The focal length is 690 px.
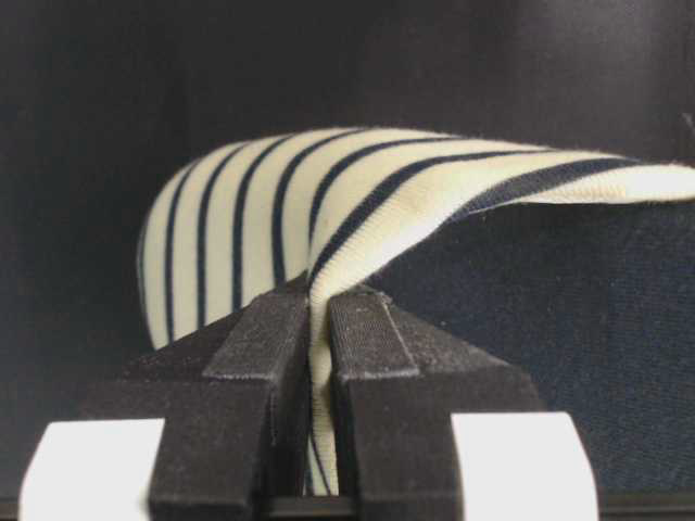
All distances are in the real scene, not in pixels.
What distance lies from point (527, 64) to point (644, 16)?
40 mm

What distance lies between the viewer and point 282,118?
0.781ft

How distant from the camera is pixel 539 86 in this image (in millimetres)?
229

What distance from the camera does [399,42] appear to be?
0.759 ft

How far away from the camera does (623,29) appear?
0.224 meters

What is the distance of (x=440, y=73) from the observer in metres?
0.232

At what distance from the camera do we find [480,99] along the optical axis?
232 mm

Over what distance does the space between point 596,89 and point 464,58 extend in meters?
0.045

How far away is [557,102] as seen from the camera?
229 mm

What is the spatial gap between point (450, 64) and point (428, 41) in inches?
0.41

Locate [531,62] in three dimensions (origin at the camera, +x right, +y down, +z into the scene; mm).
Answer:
(65, -64, 229)

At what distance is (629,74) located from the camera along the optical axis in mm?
226

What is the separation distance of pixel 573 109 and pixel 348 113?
0.075m

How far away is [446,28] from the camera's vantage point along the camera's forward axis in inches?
9.02

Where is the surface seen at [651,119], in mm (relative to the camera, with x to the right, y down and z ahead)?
(104, -45, 226)

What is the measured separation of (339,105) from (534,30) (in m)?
0.069

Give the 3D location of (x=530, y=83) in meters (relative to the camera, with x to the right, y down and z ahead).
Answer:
(0.065, -0.058, 0.229)
